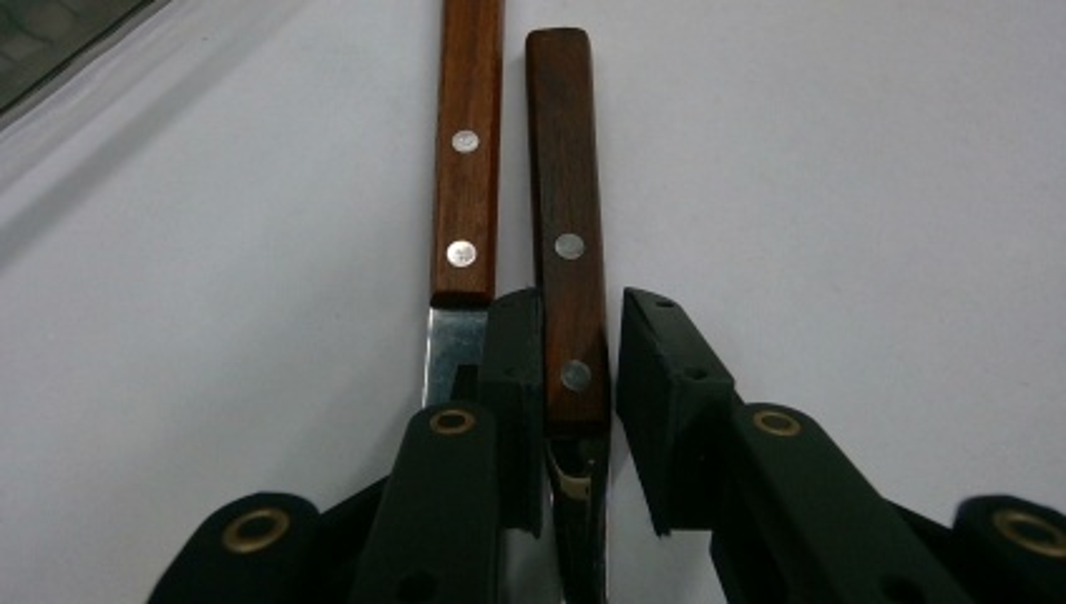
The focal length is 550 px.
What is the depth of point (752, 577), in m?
0.06
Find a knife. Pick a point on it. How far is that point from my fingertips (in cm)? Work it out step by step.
Where the fingertips would meet: at (579, 338), depth ~ 11.4 cm
Knife: at (471, 36), depth ~ 13.2 cm
Ahead = object depth - fingertip depth = 13.2 - 11.4 = 1.8 cm
Right of the fingertips ~ -2.5 cm
Down from the fingertips ~ -7.2 cm
Straight-line distance = sqrt(ahead**2 + right**2 + down**2) = sqrt(1.8**2 + (-2.5)**2 + (-7.2)**2) = 7.8 cm
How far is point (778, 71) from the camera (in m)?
0.14
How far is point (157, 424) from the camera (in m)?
0.11
